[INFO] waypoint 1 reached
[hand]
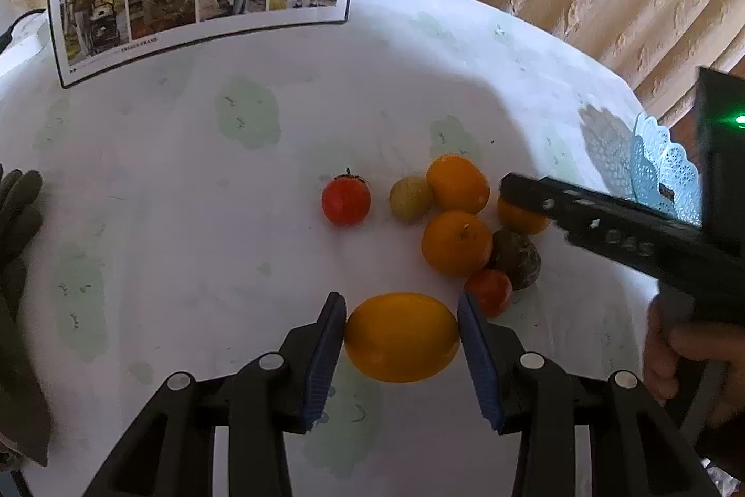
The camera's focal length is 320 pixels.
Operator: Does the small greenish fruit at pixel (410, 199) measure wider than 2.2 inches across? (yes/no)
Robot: No.
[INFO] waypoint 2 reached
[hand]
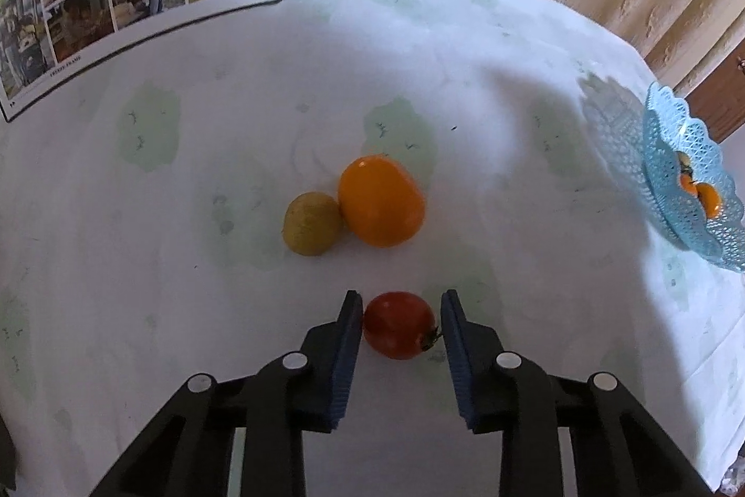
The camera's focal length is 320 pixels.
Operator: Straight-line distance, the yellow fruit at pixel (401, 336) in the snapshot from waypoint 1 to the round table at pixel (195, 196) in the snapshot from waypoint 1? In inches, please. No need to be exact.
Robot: ~6 inches.
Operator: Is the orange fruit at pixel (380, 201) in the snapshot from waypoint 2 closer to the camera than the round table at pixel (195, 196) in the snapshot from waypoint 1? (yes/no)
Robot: Yes.
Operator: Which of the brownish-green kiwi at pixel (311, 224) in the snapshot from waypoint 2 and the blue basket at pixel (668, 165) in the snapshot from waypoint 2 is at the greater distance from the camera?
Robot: The blue basket.
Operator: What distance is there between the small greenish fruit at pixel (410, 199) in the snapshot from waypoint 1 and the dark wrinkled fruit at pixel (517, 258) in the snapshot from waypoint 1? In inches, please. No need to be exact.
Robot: ~3 inches.
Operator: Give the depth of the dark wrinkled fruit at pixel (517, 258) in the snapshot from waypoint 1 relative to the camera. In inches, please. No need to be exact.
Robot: ~7 inches.
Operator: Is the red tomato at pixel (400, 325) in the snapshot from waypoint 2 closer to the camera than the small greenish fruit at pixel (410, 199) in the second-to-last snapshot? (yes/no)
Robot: Yes.
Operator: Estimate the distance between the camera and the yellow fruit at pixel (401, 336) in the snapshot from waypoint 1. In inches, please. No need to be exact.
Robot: ~4 inches.
